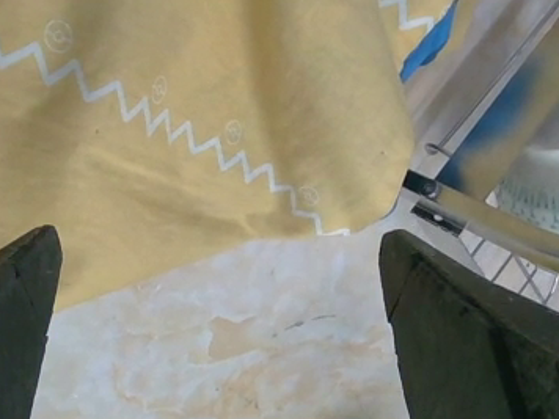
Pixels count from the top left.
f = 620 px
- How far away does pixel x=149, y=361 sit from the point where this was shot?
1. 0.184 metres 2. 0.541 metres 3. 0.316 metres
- 3.
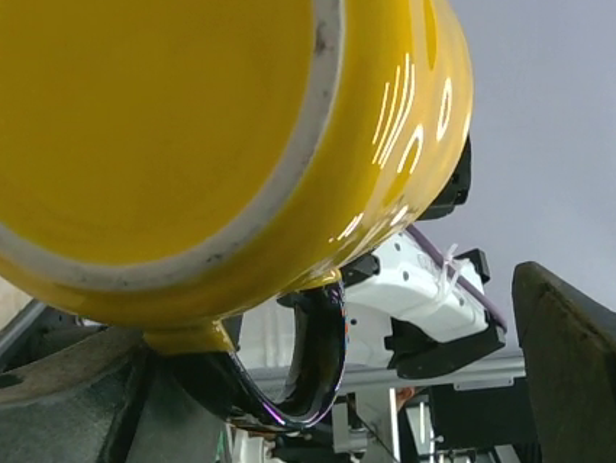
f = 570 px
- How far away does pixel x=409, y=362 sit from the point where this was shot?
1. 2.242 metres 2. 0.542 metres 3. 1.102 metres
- 2.
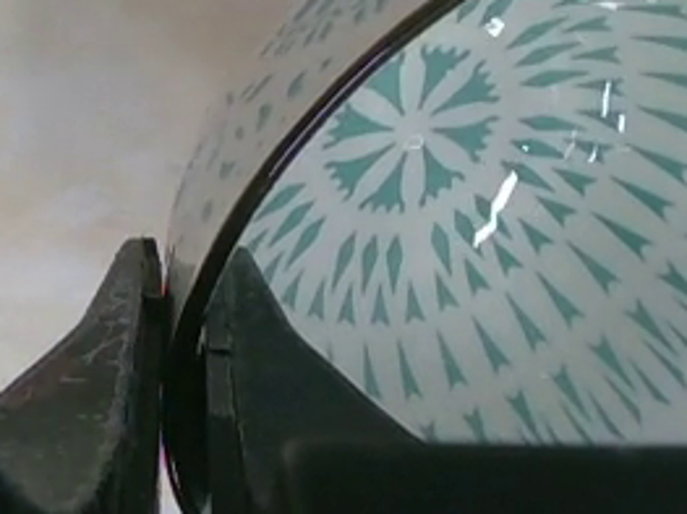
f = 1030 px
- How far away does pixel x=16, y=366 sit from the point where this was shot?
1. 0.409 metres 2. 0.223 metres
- 2.
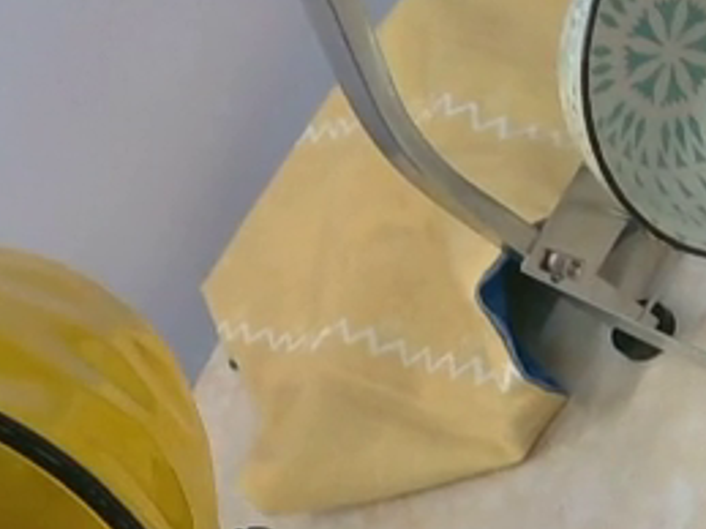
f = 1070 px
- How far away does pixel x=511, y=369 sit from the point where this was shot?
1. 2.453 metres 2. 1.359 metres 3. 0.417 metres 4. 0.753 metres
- 3.
